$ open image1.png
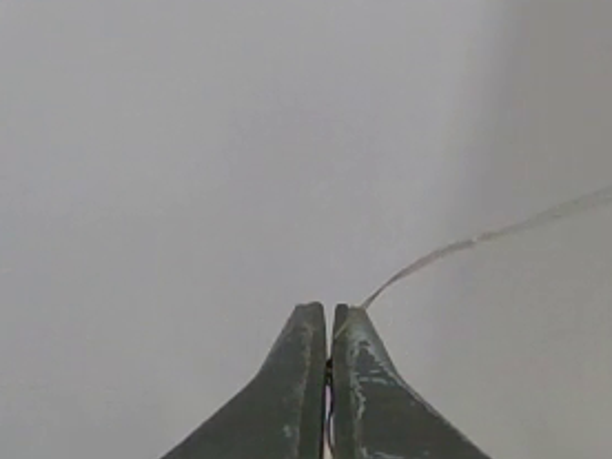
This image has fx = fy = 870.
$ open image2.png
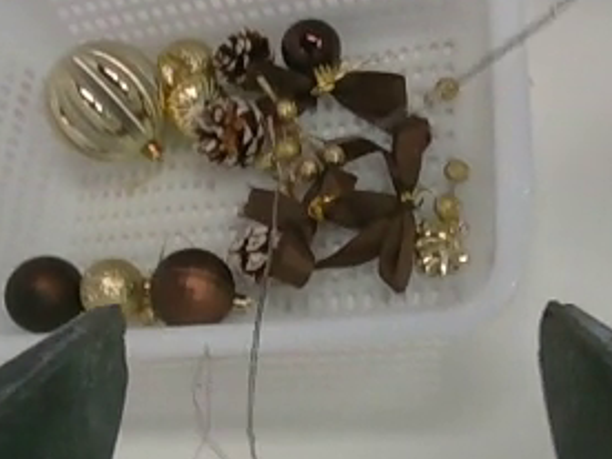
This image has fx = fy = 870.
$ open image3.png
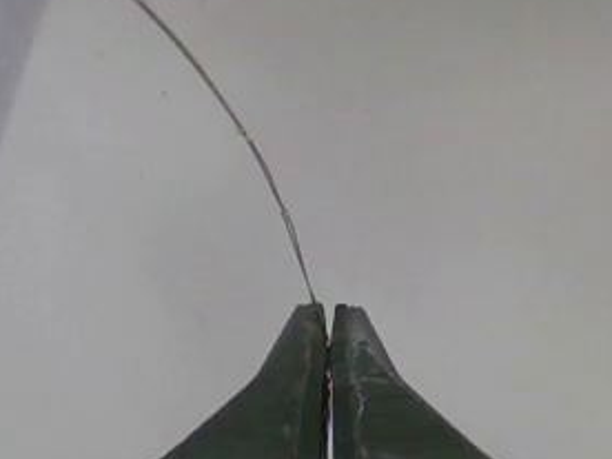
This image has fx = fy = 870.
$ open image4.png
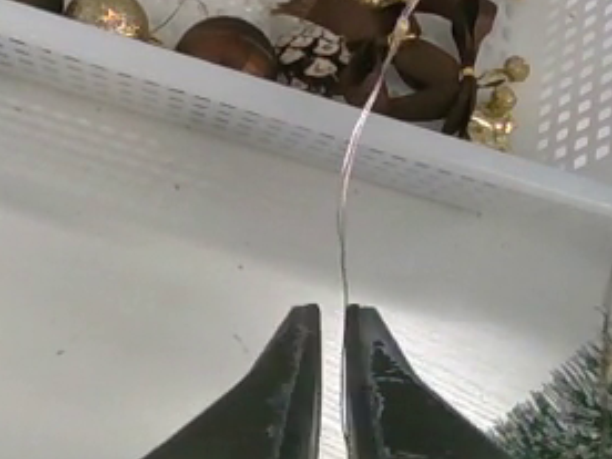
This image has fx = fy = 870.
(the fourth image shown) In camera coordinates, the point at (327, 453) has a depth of 4.0 inches.
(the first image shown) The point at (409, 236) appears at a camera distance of 20.0 inches.
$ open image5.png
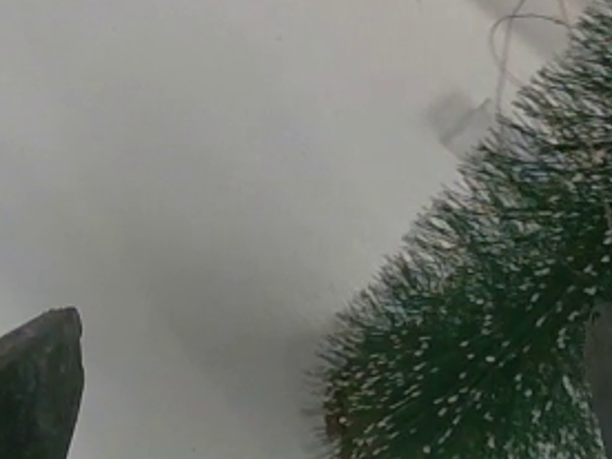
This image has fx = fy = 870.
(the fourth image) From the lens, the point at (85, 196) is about 15.2 inches away.
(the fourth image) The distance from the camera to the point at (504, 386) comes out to 15.9 inches.
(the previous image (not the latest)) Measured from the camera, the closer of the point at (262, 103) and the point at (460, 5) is the point at (262, 103).
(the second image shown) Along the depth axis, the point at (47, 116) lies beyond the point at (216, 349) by 5.6 inches.
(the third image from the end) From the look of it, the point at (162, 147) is 18.8 inches from the camera.
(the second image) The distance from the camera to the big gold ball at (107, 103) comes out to 20.6 inches.
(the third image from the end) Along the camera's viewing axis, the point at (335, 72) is 15.3 inches out.
